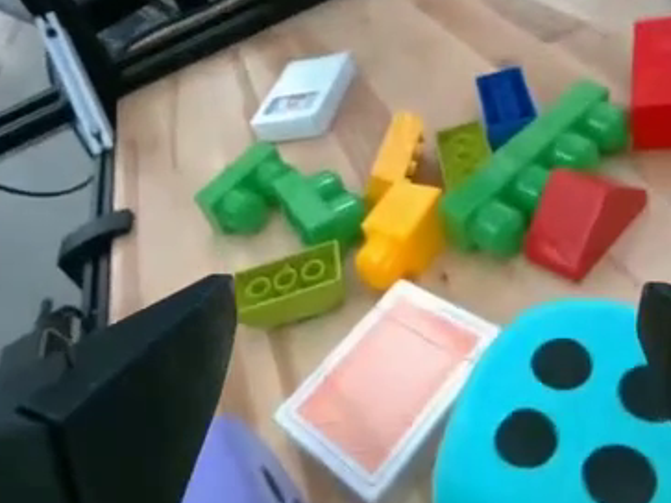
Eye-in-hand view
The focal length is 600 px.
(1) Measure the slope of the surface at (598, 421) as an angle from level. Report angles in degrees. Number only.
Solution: 2
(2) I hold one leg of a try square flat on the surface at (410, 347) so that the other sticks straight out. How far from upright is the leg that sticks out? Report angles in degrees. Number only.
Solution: 1
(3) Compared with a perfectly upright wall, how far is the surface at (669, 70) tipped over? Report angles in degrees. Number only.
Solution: 90
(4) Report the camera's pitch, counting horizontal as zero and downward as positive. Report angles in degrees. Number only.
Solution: 41
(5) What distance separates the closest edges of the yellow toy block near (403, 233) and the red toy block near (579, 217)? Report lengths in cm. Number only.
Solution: 5
